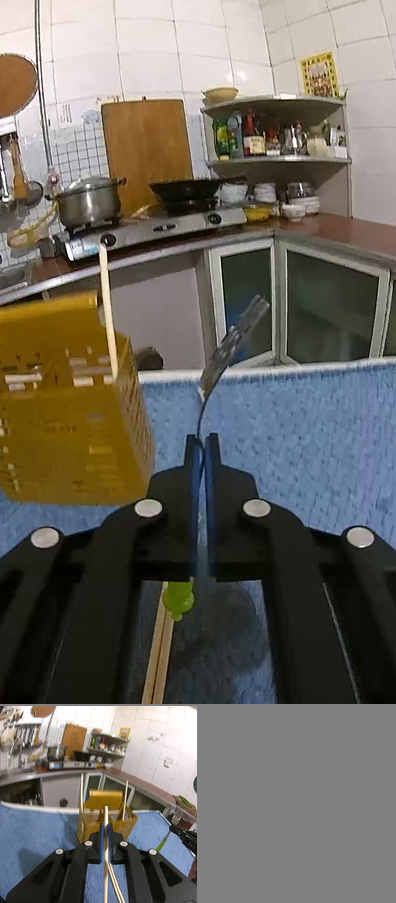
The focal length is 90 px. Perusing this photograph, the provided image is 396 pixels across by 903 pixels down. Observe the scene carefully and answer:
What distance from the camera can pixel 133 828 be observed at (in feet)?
1.304

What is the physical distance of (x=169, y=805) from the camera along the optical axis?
81.3 centimetres

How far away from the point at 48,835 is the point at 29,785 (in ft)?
2.645

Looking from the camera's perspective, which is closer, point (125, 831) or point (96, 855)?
point (96, 855)

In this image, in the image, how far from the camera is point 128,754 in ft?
5.087

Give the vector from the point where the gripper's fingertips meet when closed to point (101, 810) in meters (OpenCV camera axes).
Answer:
(-0.002, -0.014, 0.147)

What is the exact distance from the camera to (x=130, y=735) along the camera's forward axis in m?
1.389

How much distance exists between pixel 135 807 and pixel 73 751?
3.854ft

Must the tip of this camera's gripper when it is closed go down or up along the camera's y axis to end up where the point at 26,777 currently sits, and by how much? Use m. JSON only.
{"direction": "up", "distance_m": 0.267}

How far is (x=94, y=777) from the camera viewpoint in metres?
1.293

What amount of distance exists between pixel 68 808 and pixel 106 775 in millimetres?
740

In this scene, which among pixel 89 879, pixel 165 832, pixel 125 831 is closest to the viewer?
pixel 89 879

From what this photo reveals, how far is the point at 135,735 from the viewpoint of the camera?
1.311 metres

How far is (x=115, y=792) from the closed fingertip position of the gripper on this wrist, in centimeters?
15.9

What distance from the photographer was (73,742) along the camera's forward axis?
1270 millimetres

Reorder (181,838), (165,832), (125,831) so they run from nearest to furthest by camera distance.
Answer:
1. (181,838)
2. (125,831)
3. (165,832)

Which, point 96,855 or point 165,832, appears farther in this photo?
point 165,832

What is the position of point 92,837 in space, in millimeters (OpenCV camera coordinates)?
(-7, 34, 93)

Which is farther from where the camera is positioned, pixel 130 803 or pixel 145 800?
pixel 130 803

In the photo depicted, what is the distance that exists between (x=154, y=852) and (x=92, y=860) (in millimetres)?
52

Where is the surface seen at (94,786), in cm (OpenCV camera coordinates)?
(-6.2, -27.0, 140.8)

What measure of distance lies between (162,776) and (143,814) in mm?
1190

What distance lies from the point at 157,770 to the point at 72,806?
151.4 cm

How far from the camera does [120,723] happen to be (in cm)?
140.6

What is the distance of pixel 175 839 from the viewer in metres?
0.359

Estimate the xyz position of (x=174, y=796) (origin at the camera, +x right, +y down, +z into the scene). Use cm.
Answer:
(120.2, -12.5, 113.0)

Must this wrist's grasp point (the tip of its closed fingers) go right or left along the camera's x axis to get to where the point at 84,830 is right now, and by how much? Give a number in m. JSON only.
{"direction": "left", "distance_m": 0.041}
